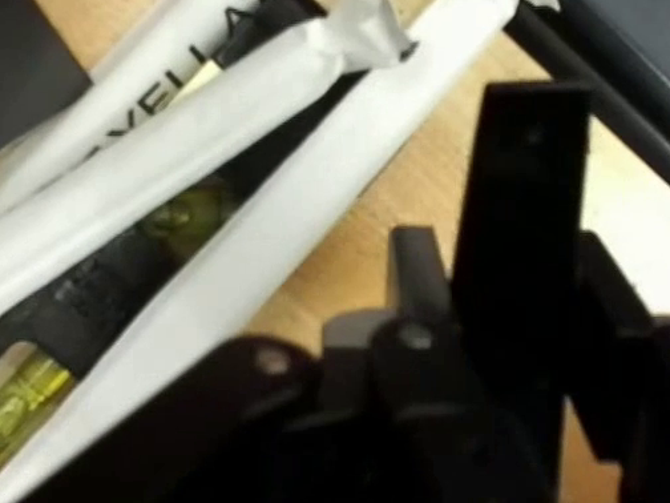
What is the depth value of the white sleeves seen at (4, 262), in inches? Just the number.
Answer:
7.0
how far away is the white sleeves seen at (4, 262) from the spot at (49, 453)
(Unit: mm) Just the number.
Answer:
36
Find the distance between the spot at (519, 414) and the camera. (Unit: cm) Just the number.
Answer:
15.4
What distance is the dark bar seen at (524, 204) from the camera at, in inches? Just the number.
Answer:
5.9
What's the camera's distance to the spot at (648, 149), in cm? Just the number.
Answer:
23.1
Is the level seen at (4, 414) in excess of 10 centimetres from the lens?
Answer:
Yes
